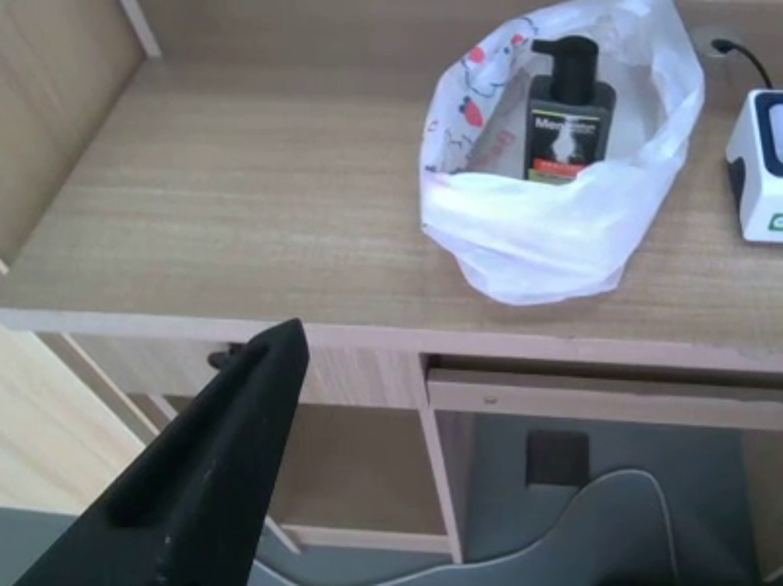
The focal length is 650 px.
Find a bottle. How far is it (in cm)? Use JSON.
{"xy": [570, 98], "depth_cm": 44.8}
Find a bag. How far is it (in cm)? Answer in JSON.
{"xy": [540, 238], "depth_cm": 43.0}
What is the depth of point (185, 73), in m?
0.636
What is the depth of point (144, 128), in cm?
58.9
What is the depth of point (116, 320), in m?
0.476
